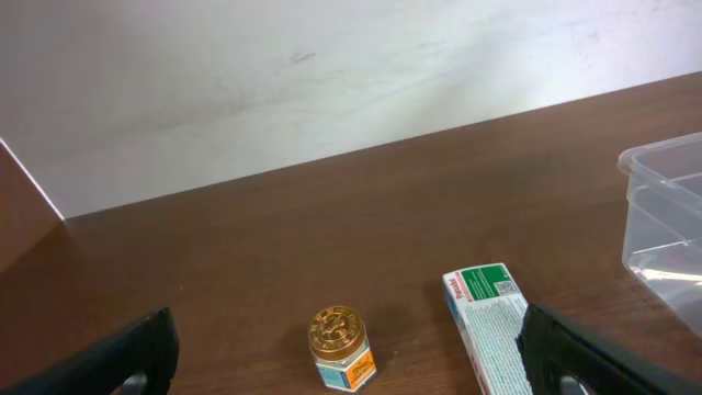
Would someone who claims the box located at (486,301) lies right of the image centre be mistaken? no
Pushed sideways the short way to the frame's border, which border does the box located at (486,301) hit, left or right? right
